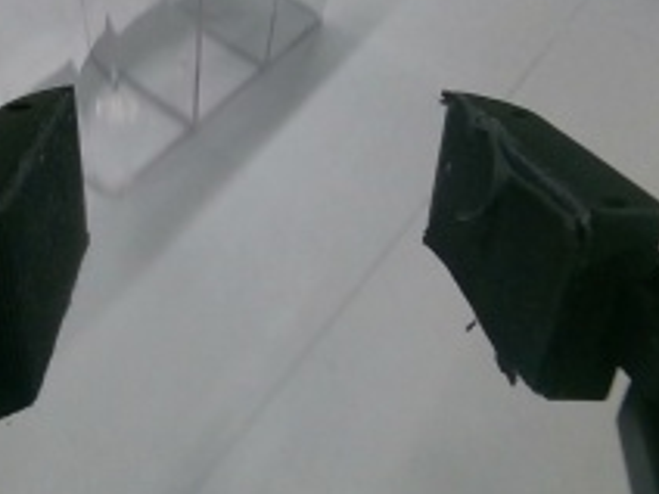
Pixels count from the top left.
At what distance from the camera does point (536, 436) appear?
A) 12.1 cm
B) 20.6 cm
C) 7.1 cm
B
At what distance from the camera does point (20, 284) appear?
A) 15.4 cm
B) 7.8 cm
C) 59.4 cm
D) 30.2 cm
B
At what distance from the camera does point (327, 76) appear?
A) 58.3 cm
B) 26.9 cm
B
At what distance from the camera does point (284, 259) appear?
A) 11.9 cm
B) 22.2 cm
B
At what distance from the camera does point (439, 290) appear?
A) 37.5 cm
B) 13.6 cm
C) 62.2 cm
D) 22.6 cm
D
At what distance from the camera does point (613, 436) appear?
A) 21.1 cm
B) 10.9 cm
A
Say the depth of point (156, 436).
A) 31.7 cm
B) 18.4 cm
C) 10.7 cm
B
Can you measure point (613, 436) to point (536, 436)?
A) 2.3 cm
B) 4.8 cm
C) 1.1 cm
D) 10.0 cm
A
